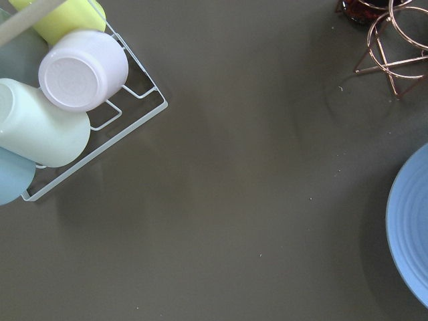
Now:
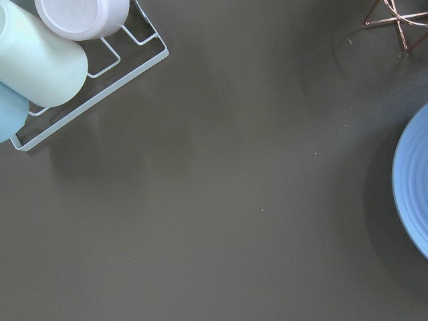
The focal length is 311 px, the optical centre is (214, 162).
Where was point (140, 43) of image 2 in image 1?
[140, 96]
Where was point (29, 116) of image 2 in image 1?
[36, 169]
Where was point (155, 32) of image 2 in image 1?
[154, 85]
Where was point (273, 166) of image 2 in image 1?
[270, 212]
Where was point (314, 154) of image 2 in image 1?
[310, 199]
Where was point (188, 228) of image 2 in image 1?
[190, 275]
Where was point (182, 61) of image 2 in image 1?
[180, 112]
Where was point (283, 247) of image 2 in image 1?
[282, 293]
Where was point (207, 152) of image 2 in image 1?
[206, 200]
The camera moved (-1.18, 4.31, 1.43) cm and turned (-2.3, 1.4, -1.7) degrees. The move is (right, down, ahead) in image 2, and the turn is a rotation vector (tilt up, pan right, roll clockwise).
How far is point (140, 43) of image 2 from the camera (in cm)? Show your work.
Match in image 1: (140, 96)
Lens distortion: small
Corrected for the turn = (140, 96) rotated by (2.3, -1.4, 1.7) degrees = (133, 80)
Parallax in y = 80 - 43 = 37 px
Pixels from centre = 80 - 162 = -82 px
Depth = (focal length · move down - pixels from centre · move ahead) / parallax = (311 · 4.31 - (-82) · 1.43) / 37 = (1340.41 - (-117.26)) / 37 = 1457.67 / 37 = 39.4 cm
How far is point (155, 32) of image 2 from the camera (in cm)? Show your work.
Match in image 1: (154, 85)
Lens distortion: small
Corrected for the turn = (154, 85) rotated by (2.3, -1.4, 1.7) degrees = (148, 69)
Parallax in y = 69 - 32 = 37 px
Pixels from centre = 69 - 162 = -93 px
Depth = (focal length · move down - pixels from centre · move ahead) / parallax = (311 · 4.31 - (-93) · 1.43) / 37 = (1340.41 - (-132.99)) / 37 = 1473.4 / 37 = 39.8 cm
